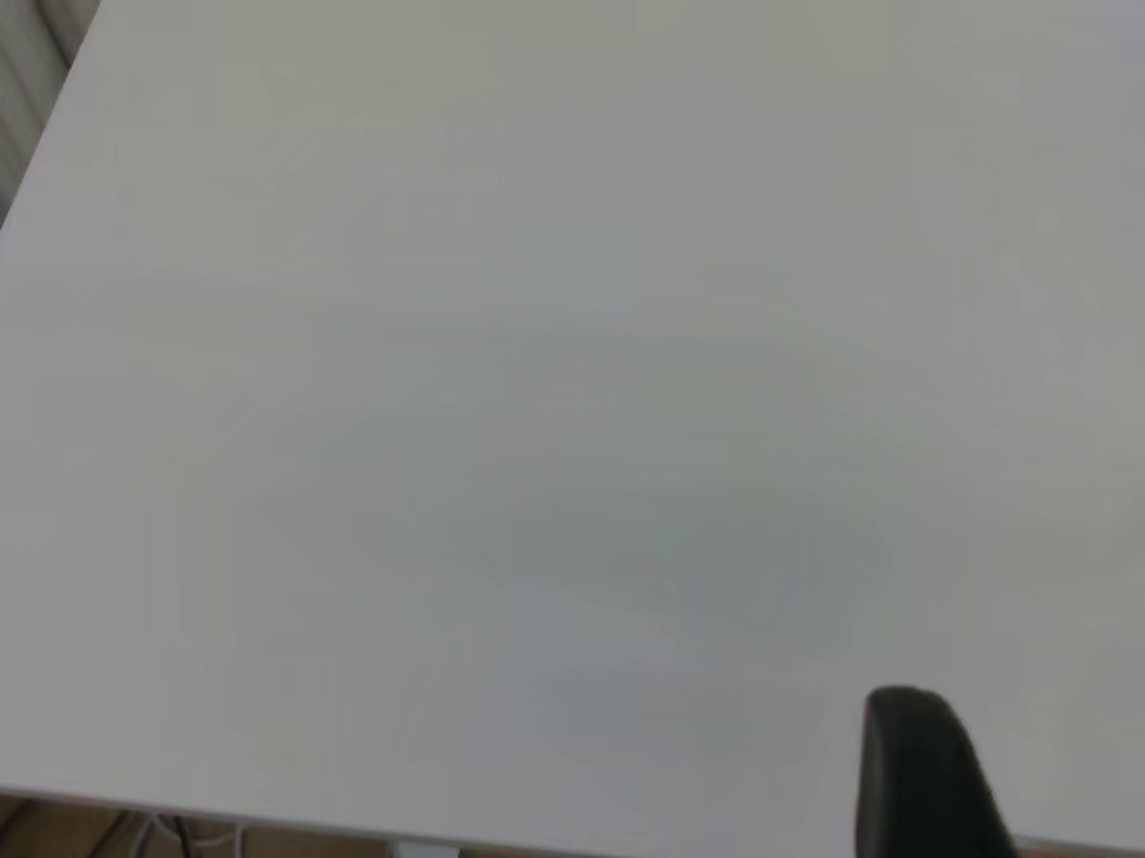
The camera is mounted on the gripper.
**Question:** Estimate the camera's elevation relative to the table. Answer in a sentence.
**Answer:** It's 469 mm up.

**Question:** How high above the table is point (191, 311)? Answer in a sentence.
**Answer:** Its height is 0 mm.

